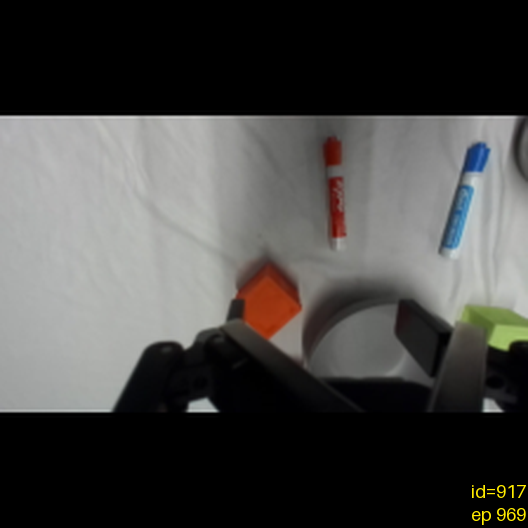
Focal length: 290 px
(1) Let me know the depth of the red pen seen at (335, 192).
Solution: 31.4 cm.
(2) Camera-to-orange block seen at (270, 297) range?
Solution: 31.3 cm.
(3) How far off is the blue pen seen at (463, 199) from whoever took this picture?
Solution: 31.7 cm.
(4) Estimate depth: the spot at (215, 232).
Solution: 34.2 cm.
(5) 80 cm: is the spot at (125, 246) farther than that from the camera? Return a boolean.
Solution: False
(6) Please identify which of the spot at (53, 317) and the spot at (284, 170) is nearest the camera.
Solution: The spot at (284, 170).
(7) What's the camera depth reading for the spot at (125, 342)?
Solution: 38.5 cm.
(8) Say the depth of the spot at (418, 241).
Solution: 33.8 cm.
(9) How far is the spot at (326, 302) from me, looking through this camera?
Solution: 36.2 cm.
